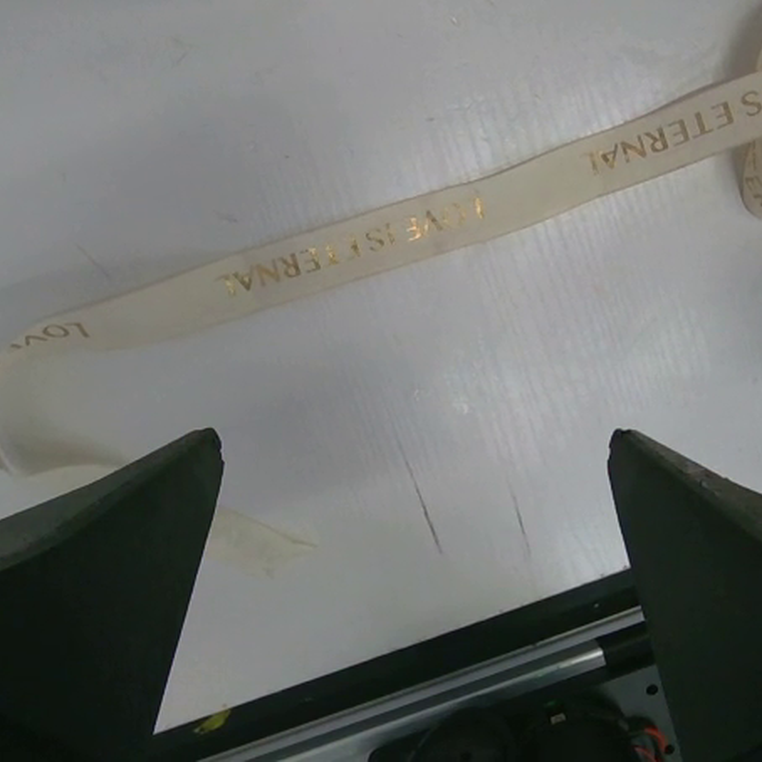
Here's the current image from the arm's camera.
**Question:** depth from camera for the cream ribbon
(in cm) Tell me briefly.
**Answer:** Estimated at 27.4 cm.

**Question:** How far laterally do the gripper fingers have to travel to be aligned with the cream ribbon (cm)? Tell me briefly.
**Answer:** Roughly 12.9 cm to the right for the cream ribbon.

